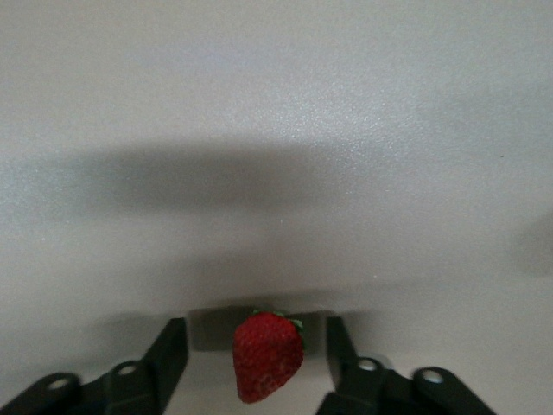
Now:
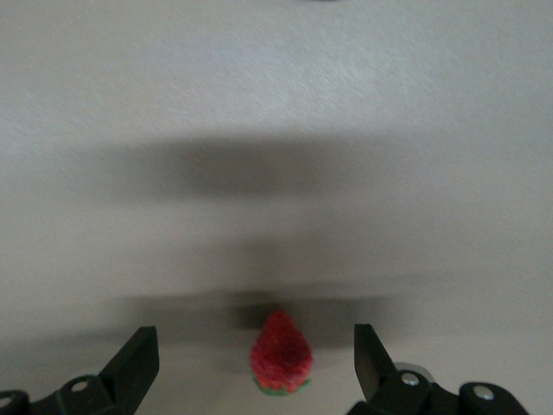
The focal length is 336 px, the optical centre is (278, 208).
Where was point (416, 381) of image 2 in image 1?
on the gripper
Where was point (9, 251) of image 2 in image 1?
out of view
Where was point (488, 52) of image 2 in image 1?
out of view
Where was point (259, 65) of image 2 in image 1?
[530, 334]
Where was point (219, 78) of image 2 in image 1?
[490, 345]
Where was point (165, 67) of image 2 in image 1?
[441, 337]
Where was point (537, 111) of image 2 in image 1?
out of view
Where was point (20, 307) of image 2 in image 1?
out of view
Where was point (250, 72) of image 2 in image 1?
[520, 340]
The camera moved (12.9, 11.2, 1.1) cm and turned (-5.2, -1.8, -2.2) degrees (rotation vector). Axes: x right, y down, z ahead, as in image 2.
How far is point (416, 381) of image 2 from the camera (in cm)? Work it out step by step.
In image 1: it moves with the camera, so can't triangulate
Depth: about 10.1 cm
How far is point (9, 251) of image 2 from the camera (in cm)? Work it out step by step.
In image 1: out of view, so can't triangulate
Depth: about 16.9 cm
